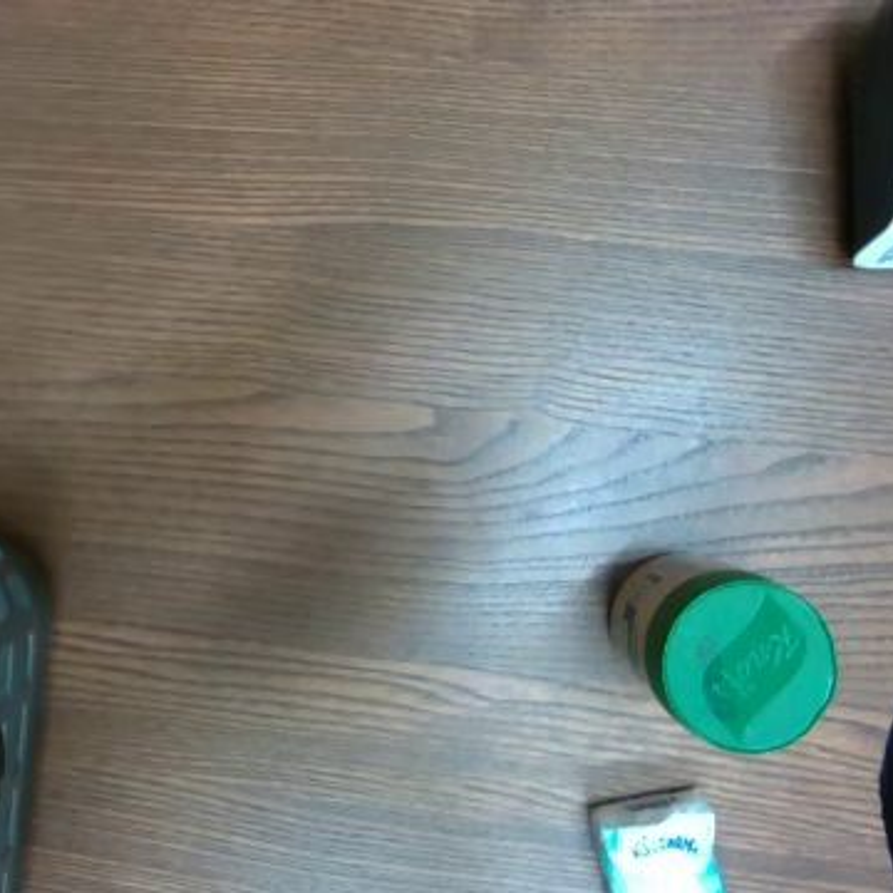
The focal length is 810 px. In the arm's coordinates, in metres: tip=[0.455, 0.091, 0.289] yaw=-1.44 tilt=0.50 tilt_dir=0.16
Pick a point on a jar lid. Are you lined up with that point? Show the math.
Jar lid: at (750, 646)
Spot straight below the gripper: (398, 545)
Error right in the picture ≈ 0.131 m
Error up in the picture ≈ -0.029 m
Picture right, in the arm's axes = (cos(yaw), sin(yaw)) = (cos(-1.44), sin(-1.44)) = (0.130, -0.991)
Picture up, in the arm's axes = (-sin(yaw), cos(yaw)) = (0.991, 0.130)
Move = error right · picture right + error up · picture up = 0.131 · (0.130, -0.991) + (-0.029) · (0.991, 0.130) = (-0.012, -0.134) m
Target = tip + move = (0.455, 0.091) + (-0.012, -0.134) = (0.443, -0.043) m
Length of the move = √((-0.012)² + (-0.134)²) = 0.135 m
Lined up (within 0.02 m)? 0.135 ≥ 0.02, so no
